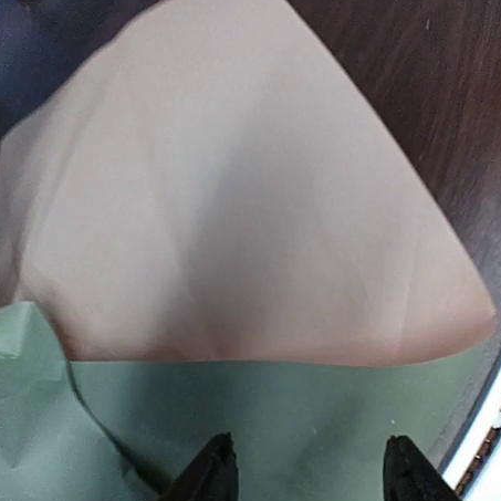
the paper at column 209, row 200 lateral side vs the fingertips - left
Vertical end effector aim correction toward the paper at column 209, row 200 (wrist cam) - up
